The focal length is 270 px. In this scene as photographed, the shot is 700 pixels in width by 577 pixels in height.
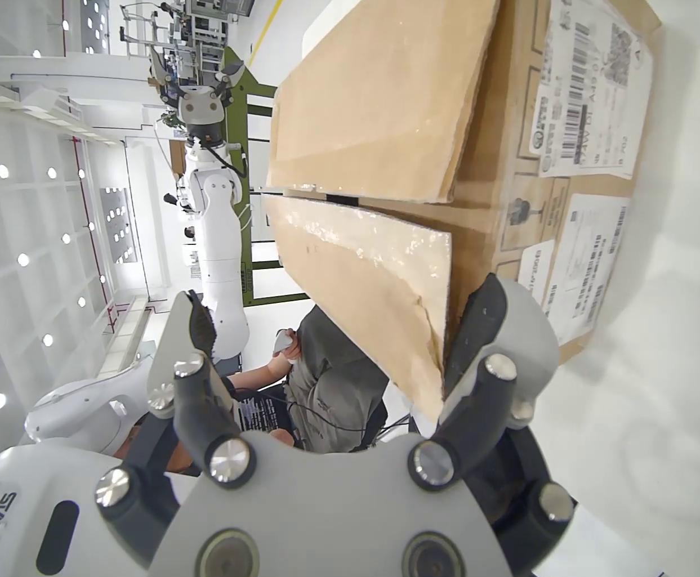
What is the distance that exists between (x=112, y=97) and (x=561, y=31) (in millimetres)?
6736

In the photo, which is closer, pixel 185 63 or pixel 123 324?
pixel 185 63

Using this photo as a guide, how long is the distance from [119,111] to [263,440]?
7699 mm

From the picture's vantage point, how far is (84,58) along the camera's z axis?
3.747 meters

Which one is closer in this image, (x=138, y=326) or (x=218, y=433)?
(x=218, y=433)

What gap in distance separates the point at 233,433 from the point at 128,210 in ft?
25.473

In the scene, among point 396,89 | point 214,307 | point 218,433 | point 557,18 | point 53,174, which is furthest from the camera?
point 53,174

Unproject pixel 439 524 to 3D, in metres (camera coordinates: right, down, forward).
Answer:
(0.017, 0.044, 0.049)

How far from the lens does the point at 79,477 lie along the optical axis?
10.36 inches

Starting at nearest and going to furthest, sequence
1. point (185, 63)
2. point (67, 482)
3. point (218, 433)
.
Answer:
point (218, 433), point (67, 482), point (185, 63)

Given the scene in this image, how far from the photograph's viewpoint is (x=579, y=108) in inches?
4.35

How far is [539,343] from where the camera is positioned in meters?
0.078

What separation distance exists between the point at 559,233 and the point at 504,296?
0.079 m

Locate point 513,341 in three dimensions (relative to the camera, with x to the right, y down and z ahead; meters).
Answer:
(0.047, 0.016, 0.078)

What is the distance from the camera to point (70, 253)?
5165 mm

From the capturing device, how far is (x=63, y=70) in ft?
12.137

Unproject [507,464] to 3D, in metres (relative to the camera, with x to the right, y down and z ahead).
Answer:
(0.044, 0.049, 0.074)

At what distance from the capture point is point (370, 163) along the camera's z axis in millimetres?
143

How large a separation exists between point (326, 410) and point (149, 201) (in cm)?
690.2

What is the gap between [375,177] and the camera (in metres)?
0.139

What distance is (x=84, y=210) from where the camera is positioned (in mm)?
5519

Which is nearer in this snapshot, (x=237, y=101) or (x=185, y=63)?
(x=237, y=101)

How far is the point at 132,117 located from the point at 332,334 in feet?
23.359
